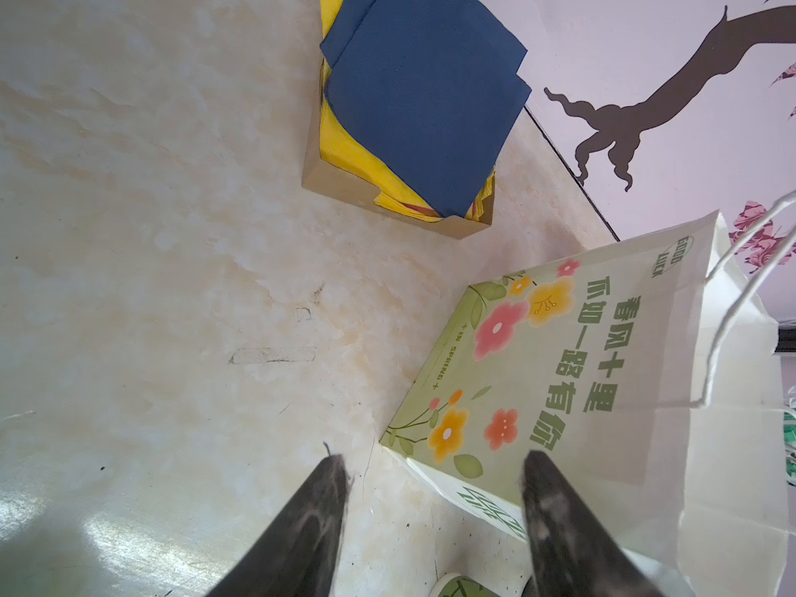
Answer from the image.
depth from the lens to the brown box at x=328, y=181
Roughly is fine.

The depth is 315mm.

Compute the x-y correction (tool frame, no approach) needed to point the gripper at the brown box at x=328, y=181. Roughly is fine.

About 93mm to the left and 28mm up.

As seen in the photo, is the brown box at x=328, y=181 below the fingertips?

No.

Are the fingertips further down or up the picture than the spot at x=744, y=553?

In the picture, the fingertips appear further up.

